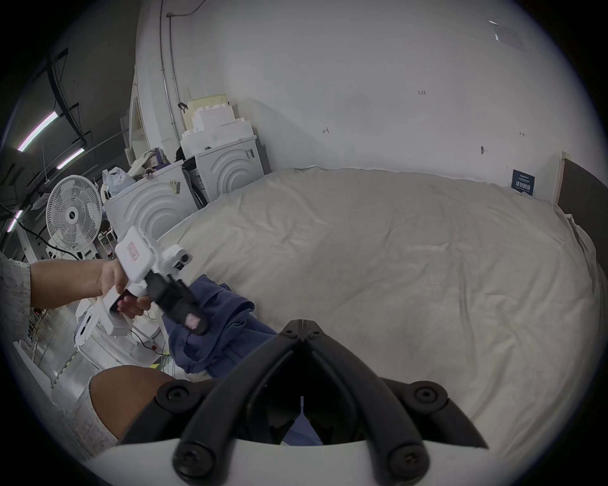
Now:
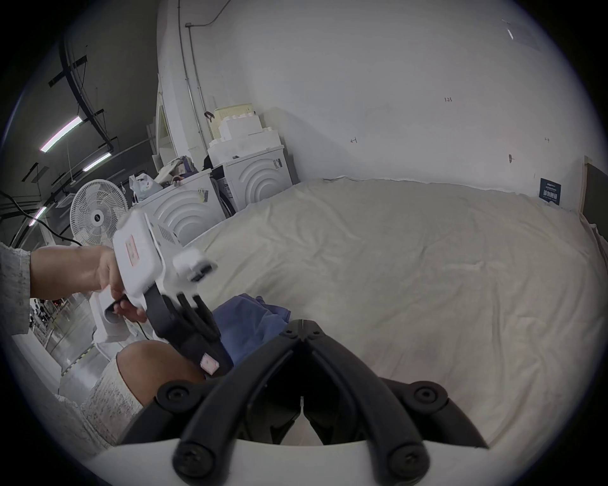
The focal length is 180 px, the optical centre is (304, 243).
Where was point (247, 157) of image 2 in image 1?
[219, 148]
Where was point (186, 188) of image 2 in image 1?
[159, 180]
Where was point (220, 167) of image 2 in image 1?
[192, 158]
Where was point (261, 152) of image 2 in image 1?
[233, 143]
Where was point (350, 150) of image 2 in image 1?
[322, 140]
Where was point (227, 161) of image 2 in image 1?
[199, 152]
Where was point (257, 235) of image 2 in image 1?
[228, 224]
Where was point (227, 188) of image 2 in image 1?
[199, 179]
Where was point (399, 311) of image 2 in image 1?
[364, 289]
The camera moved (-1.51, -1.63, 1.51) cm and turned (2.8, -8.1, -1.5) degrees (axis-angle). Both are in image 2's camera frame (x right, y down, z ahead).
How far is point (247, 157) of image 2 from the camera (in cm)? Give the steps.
Match in image 1: (219, 148)
Lens distortion: too large to triangulate
Estimated depth ≈ 114.6 cm
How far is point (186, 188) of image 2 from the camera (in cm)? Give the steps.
Match in image 1: (159, 180)
Lens distortion: too large to triangulate
Estimated depth ≈ 90.8 cm
